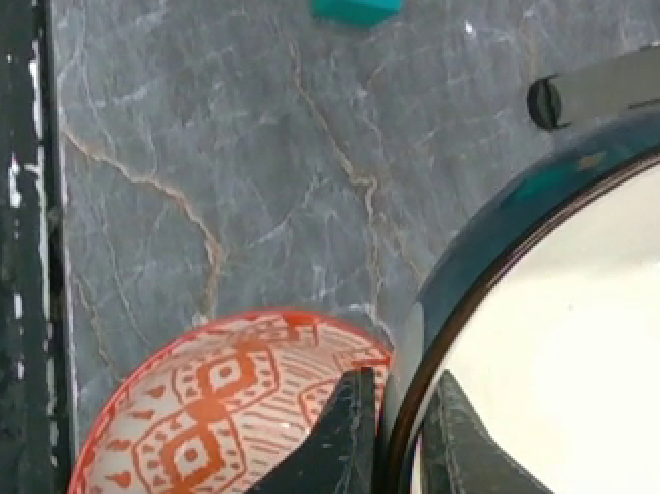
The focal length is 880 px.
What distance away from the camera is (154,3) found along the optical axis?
30.1 centimetres

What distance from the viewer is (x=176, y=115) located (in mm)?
303

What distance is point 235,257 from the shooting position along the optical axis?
310 mm

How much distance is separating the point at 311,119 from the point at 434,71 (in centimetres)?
5.9

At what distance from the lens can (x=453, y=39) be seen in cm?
35.3

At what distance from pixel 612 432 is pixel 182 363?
0.499 ft

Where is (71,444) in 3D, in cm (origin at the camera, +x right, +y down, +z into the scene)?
(-8.2, 6.3, 28.4)

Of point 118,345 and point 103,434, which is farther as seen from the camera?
point 118,345

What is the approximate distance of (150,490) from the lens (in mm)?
282

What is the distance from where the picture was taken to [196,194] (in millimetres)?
305

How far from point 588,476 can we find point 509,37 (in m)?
0.253

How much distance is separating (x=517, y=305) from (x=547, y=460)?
0.029 meters

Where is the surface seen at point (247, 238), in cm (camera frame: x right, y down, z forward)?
(-2.8, -0.2, 31.2)

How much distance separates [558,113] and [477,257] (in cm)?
27.0

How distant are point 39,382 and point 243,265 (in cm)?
7.7

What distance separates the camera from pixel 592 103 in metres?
0.344

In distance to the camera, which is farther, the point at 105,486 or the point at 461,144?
the point at 461,144

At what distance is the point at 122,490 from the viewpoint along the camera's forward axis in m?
0.275

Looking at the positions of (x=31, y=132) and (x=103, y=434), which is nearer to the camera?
(x=103, y=434)

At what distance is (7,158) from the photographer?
0.279 meters

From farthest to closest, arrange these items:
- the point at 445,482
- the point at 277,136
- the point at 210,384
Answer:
the point at 277,136, the point at 210,384, the point at 445,482

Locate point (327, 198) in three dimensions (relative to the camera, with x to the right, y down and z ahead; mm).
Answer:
(0, -18, 326)

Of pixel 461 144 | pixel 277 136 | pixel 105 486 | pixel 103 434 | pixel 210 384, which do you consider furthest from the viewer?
pixel 461 144
